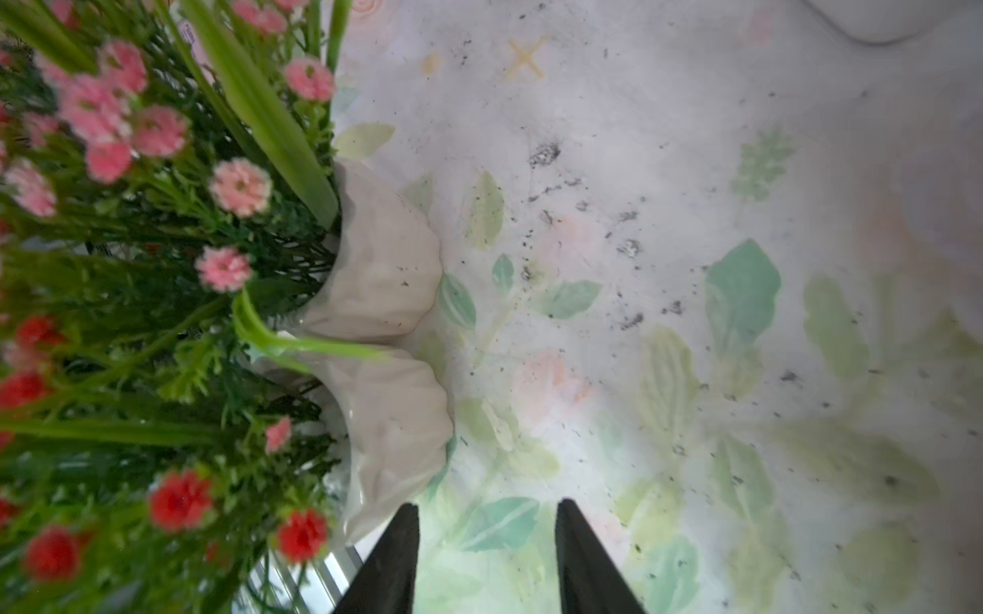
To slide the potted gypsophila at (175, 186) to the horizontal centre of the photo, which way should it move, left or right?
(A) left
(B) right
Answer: B
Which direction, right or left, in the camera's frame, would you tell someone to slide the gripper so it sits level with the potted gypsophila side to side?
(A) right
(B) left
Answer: B
